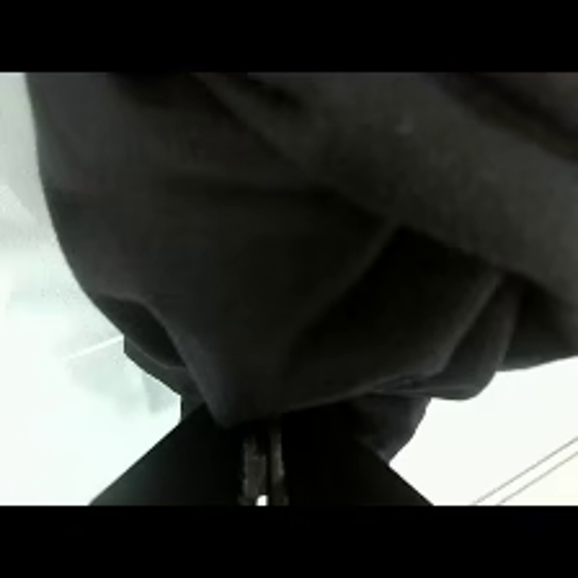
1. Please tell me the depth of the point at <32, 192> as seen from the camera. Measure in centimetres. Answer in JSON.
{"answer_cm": 15}
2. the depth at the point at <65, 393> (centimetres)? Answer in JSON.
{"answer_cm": 18}
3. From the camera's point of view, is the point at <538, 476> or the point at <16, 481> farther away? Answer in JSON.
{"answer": "point at <538, 476>"}
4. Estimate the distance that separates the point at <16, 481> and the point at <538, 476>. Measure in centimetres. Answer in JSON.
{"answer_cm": 31}
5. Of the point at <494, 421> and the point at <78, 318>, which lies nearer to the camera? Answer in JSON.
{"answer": "point at <78, 318>"}
